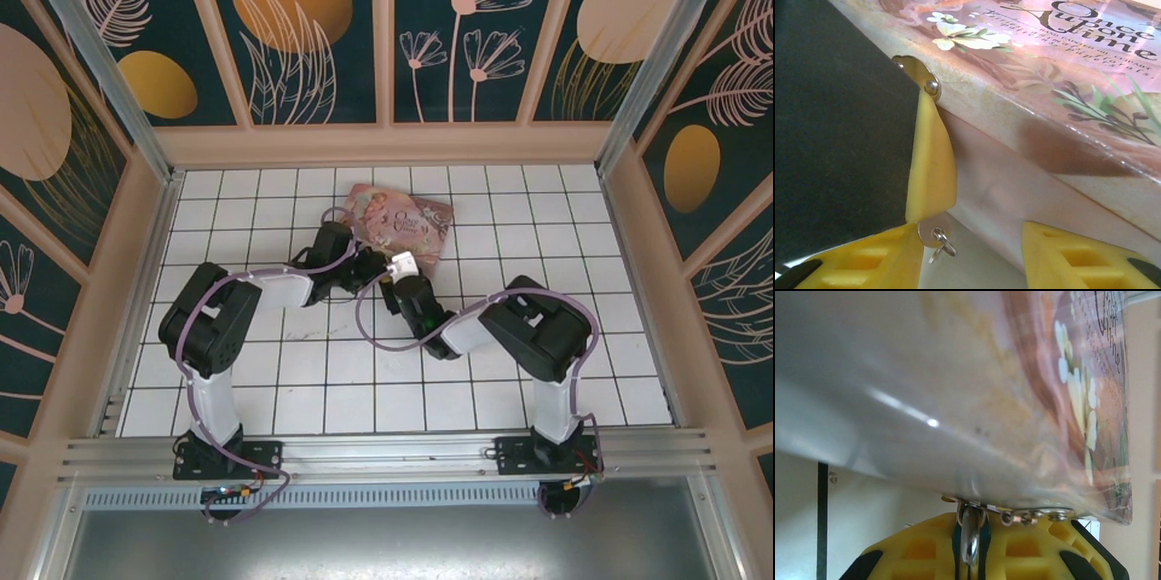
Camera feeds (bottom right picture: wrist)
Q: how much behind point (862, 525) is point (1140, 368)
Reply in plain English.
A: The range offset of point (1140, 368) beyond point (862, 525) is 439mm.
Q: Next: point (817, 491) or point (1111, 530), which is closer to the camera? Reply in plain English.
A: Of point (1111, 530) and point (817, 491), the one nearer the lens is point (817, 491).
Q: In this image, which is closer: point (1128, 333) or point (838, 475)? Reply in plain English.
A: Looking at point (1128, 333) and point (838, 475), what sits nearer the lens is point (838, 475).
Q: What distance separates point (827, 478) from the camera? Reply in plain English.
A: By my estimate, point (827, 478) is 103mm from the camera.
